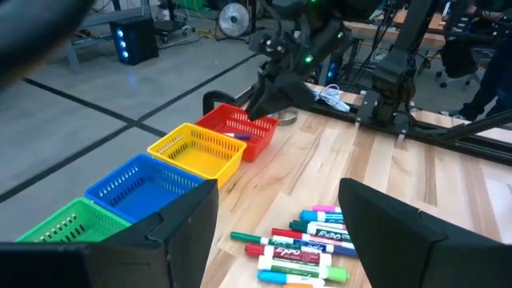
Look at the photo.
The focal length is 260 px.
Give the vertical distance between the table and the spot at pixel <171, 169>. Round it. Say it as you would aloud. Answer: Two inches
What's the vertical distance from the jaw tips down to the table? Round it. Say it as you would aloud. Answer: Eleven inches
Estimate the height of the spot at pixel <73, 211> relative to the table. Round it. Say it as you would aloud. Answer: Two inches
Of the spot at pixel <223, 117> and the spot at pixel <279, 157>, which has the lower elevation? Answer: The spot at pixel <279, 157>
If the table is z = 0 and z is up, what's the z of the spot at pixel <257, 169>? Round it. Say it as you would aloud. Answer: Zero inches
